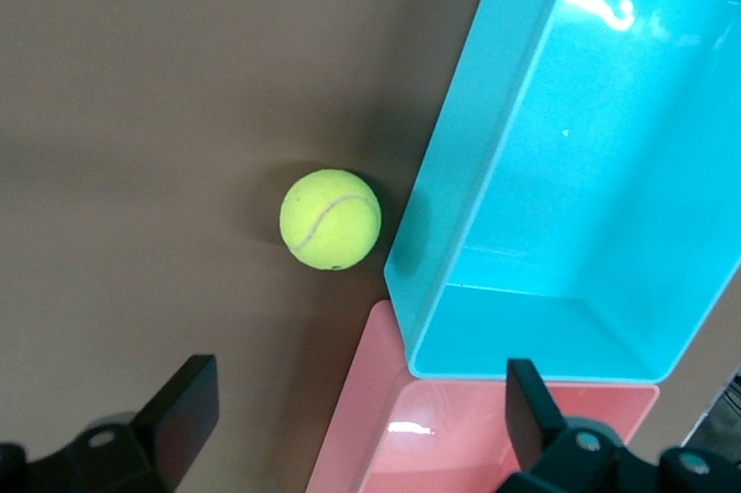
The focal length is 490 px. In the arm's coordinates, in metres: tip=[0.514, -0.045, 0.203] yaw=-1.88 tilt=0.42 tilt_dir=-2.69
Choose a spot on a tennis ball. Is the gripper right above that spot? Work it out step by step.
Tennis ball: at (328, 217)
Where the gripper would land: (300, 184)
Gap right in the image ≈ 0.013 m
Gap up in the image ≈ -0.015 m
Image right, in the arm's axes = (cos(yaw), sin(yaw)) = (cos(-1.88), sin(-1.88)) = (-0.304, -0.953)
Image up, in the arm's axes = (-sin(yaw), cos(yaw)) = (0.953, -0.304)
Move = gap right · image right + gap up · image up = 0.013 · (-0.304, -0.953) + (-0.015) · (0.953, -0.304) = (-0.018, -0.008) m
Goal = tip + move = (0.514, -0.045) + (-0.018, -0.008) = (0.496, -0.053) m
Length of the move = √((-0.018)² + (-0.008)²) = 0.01970 m
Lined up (within 0.02 m)? 0.01970 < 0.02, so yes
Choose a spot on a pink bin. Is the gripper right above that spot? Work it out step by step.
Pink bin: at (370, 431)
Where the gripper would land: (300, 184)
Gap right in the image ≈ 0.027 m
Gap up in the image ≈ -0.180 m
Image right, in the arm's axes = (cos(yaw), sin(yaw)) = (cos(-1.88), sin(-1.88)) = (-0.304, -0.953)
Image up, in the arm's axes = (-sin(yaw), cos(yaw)) = (0.953, -0.304)
Move = gap right · image right + gap up · image up = 0.027 · (-0.304, -0.953) + (-0.180) · (0.953, -0.304) = (-0.180, 0.029) m
Goal = tip + move = (0.514, -0.045) + (-0.180, 0.029) = (0.334, -0.016) m
Length of the move = √((-0.180)² + 0.029²) = 0.182 m
Lined up (within 0.02 m)? 0.182 ≥ 0.02, so no
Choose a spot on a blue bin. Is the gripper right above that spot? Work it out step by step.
Blue bin: at (495, 101)
Where the gripper would land: (300, 184)
Gap right in the image ≈ 0.106 m
Gap up in the image ≈ 0.055 m
Image right, in the arm's axes = (cos(yaw), sin(yaw)) = (cos(-1.88), sin(-1.88)) = (-0.304, -0.953)
Image up, in the arm's axes = (-sin(yaw), cos(yaw)) = (0.953, -0.304)
Move = gap right · image right + gap up · image up = 0.106 · (-0.304, -0.953) + 0.055 · (0.953, -0.304) = (0.020, -0.118) m
Goal = tip + move = (0.514, -0.045) + (0.020, -0.118) = (0.534, -0.163) m
Length of the move = √(0.020² + (-0.118)²) = 0.120 m
Lined up (within 0.02 m)? 0.120 ≥ 0.02, so no
